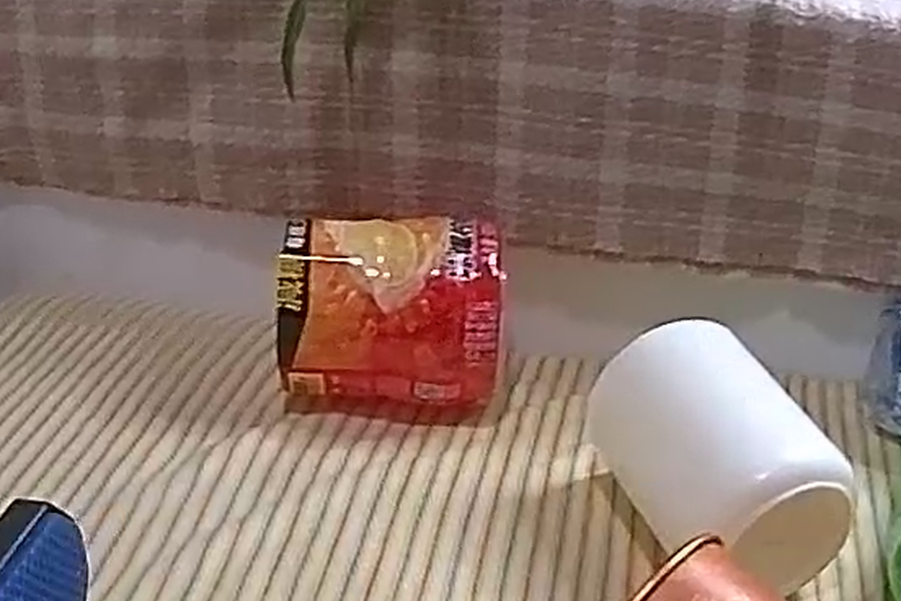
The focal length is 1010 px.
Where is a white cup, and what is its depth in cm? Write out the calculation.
Location: (720, 453)
Opposite edges: (646, 529), (790, 396)
Span in the image = √((790 − 646)² + (529 − 396)²) = 196 px
Physical span ≈ 7.0 cm
Distance = focal length × physical span / span in the image = 1010 × 7.0 / 196 = 36.1 cm
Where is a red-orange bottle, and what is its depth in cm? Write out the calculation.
Location: (394, 314)
Opposite edges: (278, 320), (501, 320)
Span in the image = 501 − 278 = 223 px
Physical span ≈ 9.1 cm
Distance = focal length × physical span / span in the image = 1010 × 9.1 / 223 = 41.2 cm
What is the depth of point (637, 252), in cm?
46.5
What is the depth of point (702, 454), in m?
0.336
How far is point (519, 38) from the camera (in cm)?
43.0
